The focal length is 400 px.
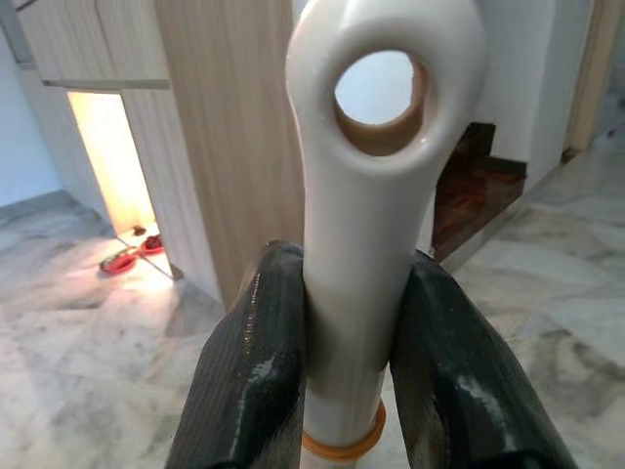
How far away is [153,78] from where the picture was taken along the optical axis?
101.5 cm

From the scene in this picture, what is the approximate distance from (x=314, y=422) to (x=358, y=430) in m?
0.01

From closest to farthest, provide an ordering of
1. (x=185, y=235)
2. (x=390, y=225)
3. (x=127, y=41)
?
(x=390, y=225), (x=127, y=41), (x=185, y=235)

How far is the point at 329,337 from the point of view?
0.08m

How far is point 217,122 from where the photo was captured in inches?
42.28

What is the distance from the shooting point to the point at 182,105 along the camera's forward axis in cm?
99.7

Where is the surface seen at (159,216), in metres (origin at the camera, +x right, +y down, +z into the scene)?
(-0.541, -0.056, 1.375)

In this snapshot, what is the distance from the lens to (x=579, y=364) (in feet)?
3.32

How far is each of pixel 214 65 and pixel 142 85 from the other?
0.22 meters

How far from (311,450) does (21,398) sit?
1.31 meters

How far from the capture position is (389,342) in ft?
0.27

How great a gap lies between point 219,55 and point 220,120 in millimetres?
164

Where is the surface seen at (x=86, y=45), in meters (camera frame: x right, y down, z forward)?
(-0.736, -0.599, 1.270)

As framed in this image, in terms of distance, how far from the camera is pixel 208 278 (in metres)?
1.27

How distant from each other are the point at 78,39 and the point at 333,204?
5.228 feet

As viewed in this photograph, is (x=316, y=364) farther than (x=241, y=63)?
No

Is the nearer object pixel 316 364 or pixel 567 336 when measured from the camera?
pixel 316 364

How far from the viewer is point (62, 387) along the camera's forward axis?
1090mm

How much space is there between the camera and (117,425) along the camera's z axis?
0.97 meters

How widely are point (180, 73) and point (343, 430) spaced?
1037 mm

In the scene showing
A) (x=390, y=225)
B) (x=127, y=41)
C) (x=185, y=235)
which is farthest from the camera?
(x=185, y=235)

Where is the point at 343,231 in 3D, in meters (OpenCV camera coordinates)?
(0.004, 0.000, 0.066)
